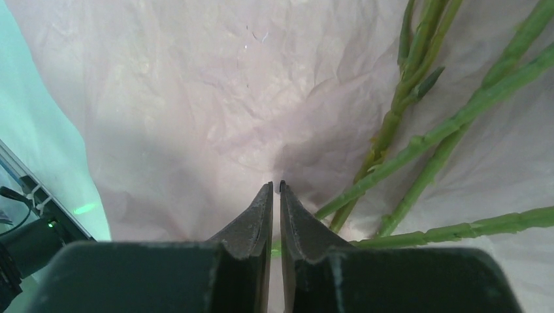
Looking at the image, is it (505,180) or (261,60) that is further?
(261,60)

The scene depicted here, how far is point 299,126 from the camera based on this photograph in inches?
5.21

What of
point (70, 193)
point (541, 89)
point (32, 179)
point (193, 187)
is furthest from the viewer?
point (32, 179)

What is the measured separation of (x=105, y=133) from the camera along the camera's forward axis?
0.212 m

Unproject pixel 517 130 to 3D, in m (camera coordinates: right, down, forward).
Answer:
(0.077, -0.008, 0.091)

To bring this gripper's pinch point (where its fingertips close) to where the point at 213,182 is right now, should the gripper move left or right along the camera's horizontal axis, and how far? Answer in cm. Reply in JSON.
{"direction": "left", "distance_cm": 3.9}

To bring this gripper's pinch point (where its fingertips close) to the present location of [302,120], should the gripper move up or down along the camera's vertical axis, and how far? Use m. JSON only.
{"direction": "up", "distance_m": 0.034}

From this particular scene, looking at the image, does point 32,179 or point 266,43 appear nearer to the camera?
point 266,43

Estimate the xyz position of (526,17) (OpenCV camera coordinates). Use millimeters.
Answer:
(71, -40, 80)

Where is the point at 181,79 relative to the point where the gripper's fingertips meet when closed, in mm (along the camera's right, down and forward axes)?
(-53, -61, 9)

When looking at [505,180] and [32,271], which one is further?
[32,271]

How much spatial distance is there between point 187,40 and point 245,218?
10.4 centimetres

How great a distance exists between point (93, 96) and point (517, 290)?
26.7 centimetres

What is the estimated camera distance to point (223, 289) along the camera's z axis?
3.5 centimetres

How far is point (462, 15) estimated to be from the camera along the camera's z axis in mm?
86

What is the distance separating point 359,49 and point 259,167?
0.077 metres

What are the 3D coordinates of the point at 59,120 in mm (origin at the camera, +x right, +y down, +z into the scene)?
(-225, -37, 284)

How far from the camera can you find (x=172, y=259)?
3.2 cm

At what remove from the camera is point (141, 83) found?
17.4 centimetres

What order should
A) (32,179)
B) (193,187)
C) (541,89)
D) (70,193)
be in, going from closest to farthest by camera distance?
(541,89) → (193,187) → (70,193) → (32,179)

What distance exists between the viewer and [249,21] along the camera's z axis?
0.416 ft

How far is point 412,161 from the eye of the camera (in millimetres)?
109

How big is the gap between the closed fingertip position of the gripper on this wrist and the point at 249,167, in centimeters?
2.0

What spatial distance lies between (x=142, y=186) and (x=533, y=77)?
0.723 feet

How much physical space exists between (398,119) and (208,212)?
13.3 centimetres

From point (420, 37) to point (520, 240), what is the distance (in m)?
0.082

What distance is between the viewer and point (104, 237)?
0.346 metres
